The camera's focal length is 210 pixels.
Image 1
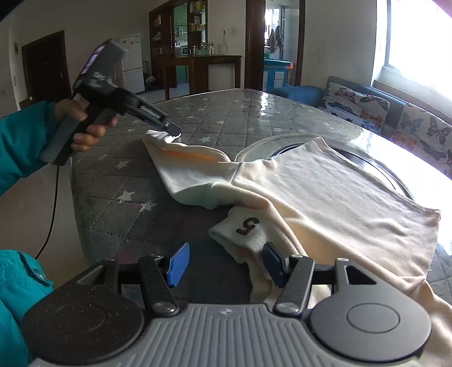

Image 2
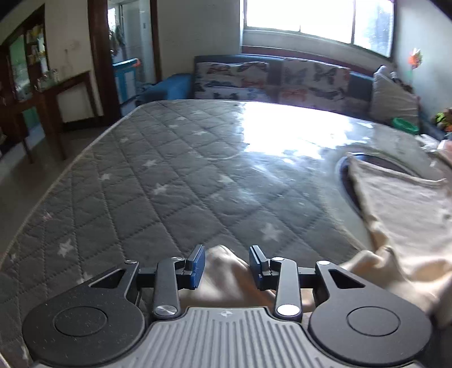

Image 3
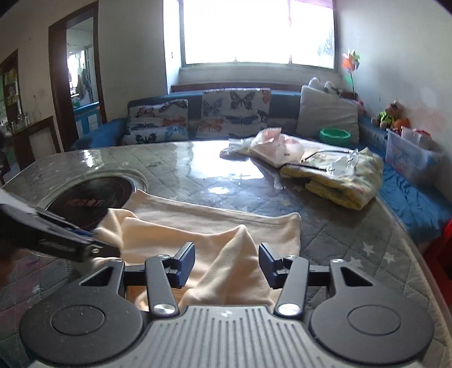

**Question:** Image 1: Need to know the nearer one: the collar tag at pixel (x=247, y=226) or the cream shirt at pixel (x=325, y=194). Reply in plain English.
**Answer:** The collar tag.

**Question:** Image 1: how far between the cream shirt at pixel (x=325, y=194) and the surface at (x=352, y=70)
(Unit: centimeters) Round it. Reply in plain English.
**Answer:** 203 cm

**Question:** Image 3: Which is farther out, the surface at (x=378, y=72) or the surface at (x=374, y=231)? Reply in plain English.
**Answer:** The surface at (x=378, y=72), it's more distant.

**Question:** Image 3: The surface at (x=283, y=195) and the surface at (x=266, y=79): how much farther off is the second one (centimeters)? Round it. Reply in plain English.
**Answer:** The surface at (x=266, y=79) is 206 cm farther back.

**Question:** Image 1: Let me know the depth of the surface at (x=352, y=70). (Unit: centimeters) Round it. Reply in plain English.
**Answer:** Its depth is about 148 cm.

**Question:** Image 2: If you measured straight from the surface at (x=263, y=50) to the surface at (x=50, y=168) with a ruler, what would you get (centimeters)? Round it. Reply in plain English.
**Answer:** roughly 254 cm

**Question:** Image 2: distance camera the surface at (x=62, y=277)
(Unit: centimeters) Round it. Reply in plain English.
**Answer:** That's 17 cm.

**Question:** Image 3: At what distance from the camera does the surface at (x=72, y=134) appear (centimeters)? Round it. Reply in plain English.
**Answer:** Approximately 235 cm.

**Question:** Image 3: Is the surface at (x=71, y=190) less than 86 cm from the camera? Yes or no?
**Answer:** Yes

